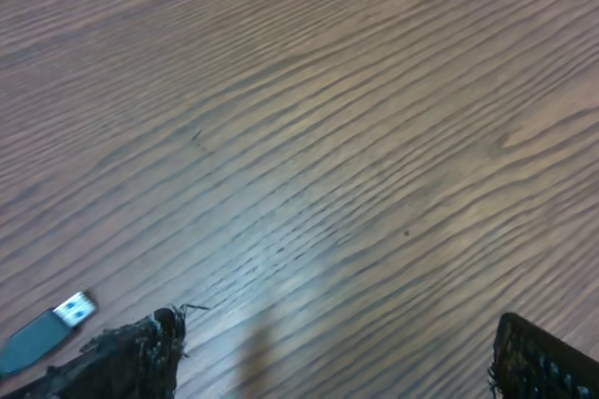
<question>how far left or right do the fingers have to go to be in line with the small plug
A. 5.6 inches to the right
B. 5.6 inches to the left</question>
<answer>B</answer>
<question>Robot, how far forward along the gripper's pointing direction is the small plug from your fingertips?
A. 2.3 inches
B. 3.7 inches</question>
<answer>A</answer>
